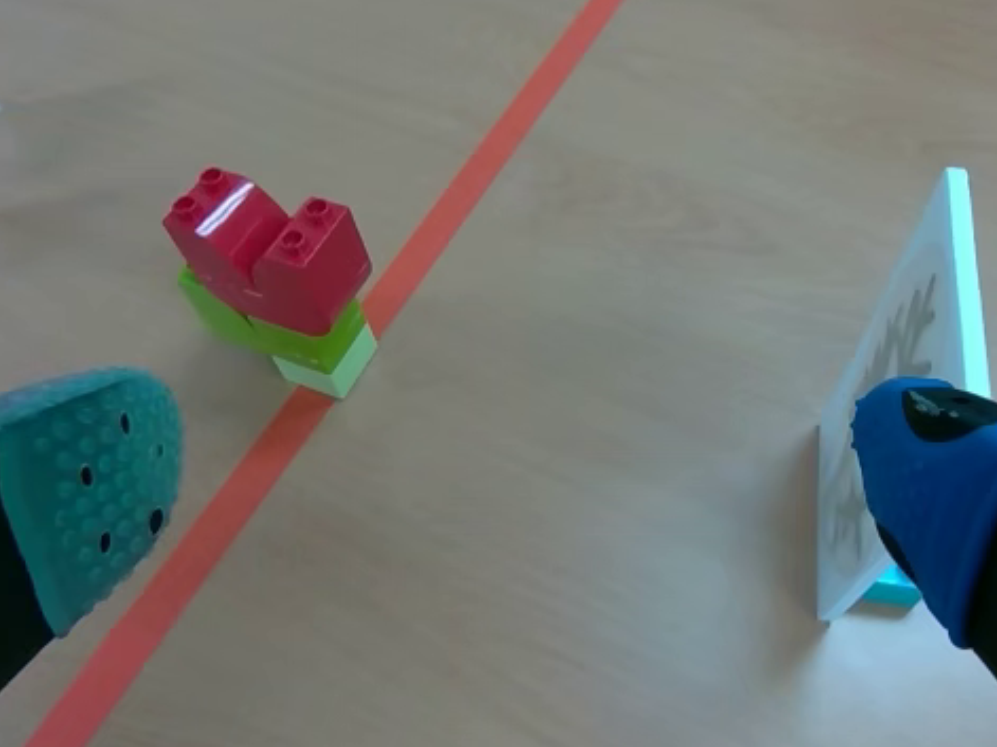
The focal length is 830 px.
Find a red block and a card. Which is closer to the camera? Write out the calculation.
Red block: at (291, 274), depth ~ 30.0 cm
Card: at (926, 333), depth ~ 23.0 cm
Comparison: 23.0 < 30.0
Closer to the camera: card
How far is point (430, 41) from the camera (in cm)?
51.3
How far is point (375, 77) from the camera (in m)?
0.495
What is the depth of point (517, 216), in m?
0.435
